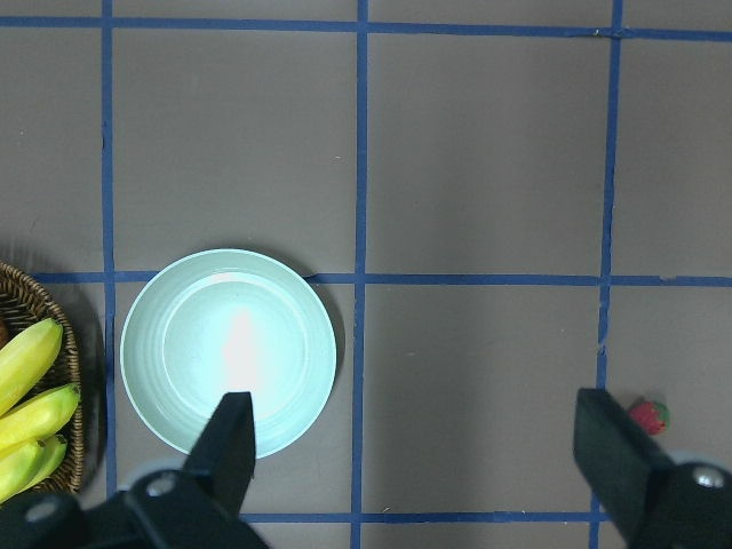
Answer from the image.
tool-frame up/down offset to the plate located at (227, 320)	down 7.9 centimetres
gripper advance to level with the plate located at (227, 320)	33.7 centimetres
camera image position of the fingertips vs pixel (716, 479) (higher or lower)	higher
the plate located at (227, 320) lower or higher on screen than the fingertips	higher
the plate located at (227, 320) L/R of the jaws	left
